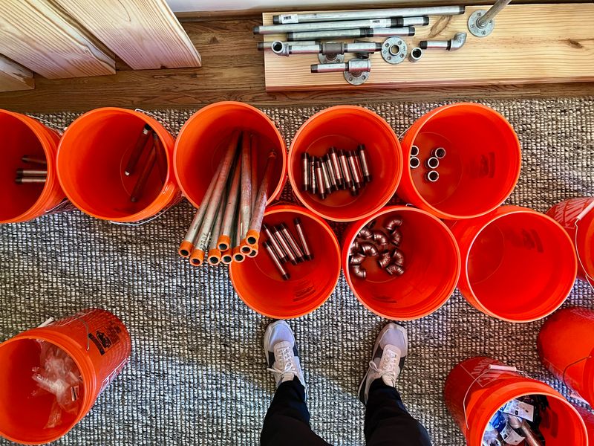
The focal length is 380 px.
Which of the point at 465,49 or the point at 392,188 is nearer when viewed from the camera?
the point at 392,188

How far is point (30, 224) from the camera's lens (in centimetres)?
139

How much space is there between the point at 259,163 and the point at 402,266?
60 centimetres

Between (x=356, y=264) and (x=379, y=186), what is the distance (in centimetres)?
29

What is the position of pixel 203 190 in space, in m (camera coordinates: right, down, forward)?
(-0.31, -0.11, 1.26)

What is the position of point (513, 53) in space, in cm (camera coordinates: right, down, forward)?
(74, -58, 131)

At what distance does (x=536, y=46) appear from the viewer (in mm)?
1314

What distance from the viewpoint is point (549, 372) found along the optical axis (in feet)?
4.49

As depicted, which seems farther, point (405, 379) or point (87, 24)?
point (405, 379)

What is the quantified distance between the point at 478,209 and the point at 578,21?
787 mm

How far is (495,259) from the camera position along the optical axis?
1368 mm

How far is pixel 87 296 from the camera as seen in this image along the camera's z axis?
4.61 feet

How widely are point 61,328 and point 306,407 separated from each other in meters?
0.81

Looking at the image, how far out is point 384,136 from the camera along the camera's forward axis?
3.72 feet

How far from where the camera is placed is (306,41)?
1.30m

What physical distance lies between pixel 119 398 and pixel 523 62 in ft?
6.14

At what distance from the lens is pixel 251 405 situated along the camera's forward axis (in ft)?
4.65

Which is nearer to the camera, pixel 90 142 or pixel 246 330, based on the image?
pixel 90 142

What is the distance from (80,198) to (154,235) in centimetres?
33

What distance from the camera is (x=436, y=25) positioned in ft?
4.25

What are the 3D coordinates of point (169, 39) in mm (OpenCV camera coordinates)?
(-397, -573, 1196)
